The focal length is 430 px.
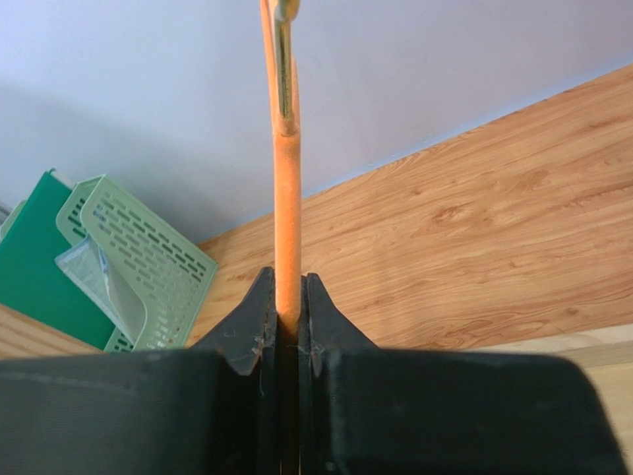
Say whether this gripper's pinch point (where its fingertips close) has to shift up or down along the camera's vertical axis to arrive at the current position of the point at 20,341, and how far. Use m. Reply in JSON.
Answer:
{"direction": "down", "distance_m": 0.034}

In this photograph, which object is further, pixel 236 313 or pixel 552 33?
pixel 552 33

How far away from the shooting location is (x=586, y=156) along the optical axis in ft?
1.815

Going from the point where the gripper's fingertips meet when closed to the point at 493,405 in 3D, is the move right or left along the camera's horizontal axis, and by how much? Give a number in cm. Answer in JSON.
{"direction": "right", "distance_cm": 2.2}

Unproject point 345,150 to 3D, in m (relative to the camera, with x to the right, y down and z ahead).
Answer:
(0.048, -0.150, 0.731)

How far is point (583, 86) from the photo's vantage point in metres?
0.621

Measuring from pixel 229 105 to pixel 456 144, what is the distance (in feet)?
1.191

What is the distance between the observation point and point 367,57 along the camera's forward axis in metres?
0.607

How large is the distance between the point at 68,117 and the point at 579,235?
2.481 ft

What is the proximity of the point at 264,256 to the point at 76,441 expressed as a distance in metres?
0.742

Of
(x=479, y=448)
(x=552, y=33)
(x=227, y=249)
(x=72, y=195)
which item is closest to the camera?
(x=479, y=448)

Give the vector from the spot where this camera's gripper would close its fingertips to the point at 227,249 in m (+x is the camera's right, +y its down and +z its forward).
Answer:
(-0.168, 0.008, 0.687)

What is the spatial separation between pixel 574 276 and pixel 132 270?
61.2 cm

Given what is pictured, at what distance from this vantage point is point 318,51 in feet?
1.964

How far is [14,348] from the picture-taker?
19.5 centimetres

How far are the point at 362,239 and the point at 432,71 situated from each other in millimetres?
266

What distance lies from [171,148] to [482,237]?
518 millimetres

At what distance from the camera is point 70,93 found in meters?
0.639

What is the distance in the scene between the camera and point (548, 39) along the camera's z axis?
0.589 meters

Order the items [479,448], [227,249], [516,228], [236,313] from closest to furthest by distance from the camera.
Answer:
[479,448], [236,313], [516,228], [227,249]

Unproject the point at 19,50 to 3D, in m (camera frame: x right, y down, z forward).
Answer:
(-0.431, -0.272, 0.587)

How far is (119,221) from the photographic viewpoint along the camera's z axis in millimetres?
657

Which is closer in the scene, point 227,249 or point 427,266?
point 427,266

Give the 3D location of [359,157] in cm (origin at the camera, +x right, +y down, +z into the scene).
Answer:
(7.3, -13.9, 74.1)

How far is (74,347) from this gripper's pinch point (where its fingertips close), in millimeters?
150

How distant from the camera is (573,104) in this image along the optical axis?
61.0 cm
